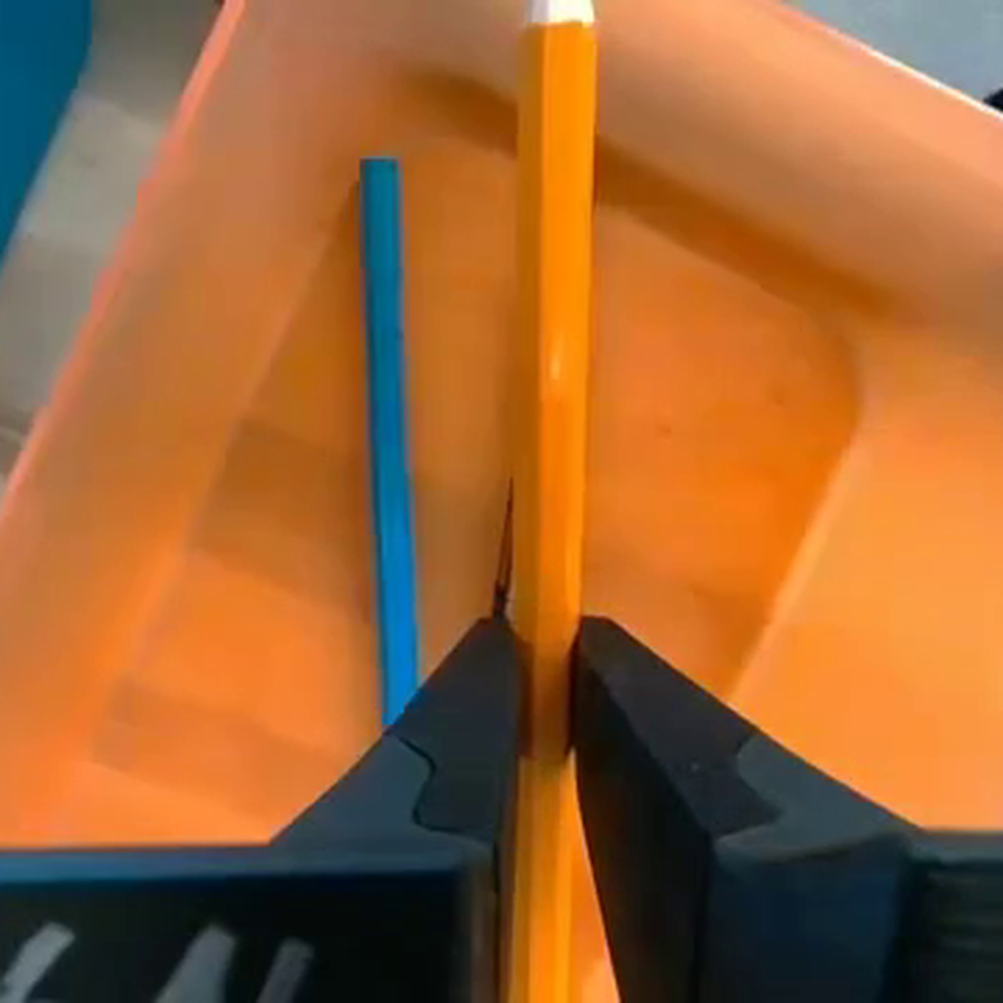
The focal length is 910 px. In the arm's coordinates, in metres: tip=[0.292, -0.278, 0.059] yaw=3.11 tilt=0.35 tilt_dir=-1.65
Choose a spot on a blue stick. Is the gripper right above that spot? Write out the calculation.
Blue stick: pixel (388, 419)
Going straight down, the gripper lands at: (516, 597)
Error right in the picture ≈ -0.024 m
Error up in the picture ≈ 0.033 m
Picture right, in the arm's axes = (cos(yaw), sin(yaw)) = (cos(3.11), sin(3.11)) = (-1.000, 0.032)
Picture up, in the arm's axes = (-sin(yaw), cos(yaw)) = (-0.032, -1.000)
Move = error right * picture right + error up * picture up = -0.024 * (-1.000, 0.032) + 0.033 * (-0.032, -1.000) = (0.023, -0.034) m
Goal = tip + move = (0.292, -0.278) + (0.023, -0.034) = (0.315, -0.312) m
Length of the move = sqrt(0.023^2 + (-0.034)^2) = 0.041 m
Lined up (within 0.02 m)? 0.041 >= 0.02, so no
